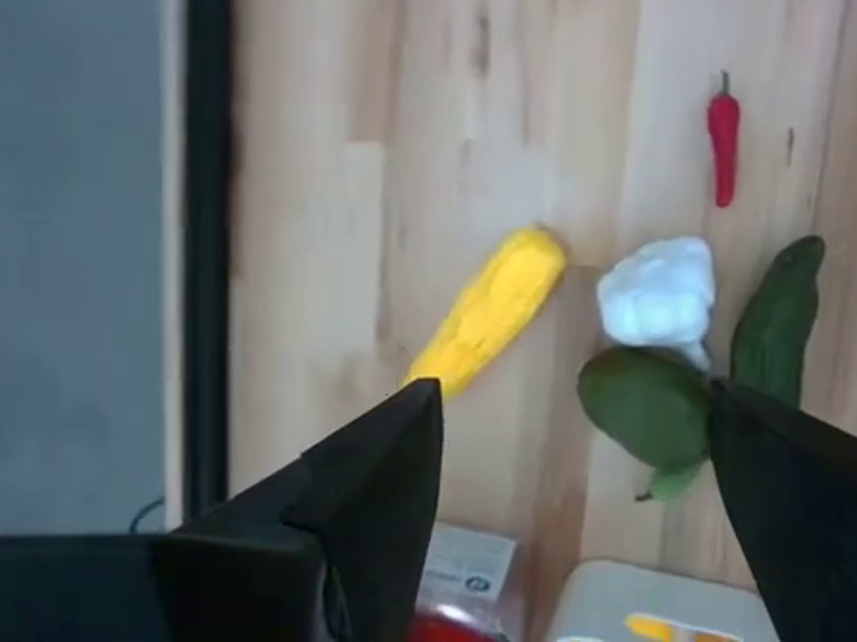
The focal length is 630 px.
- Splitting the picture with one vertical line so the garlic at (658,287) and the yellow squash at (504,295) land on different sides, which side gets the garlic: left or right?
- right
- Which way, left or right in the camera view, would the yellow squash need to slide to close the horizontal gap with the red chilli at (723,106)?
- right
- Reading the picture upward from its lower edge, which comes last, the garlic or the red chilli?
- the red chilli
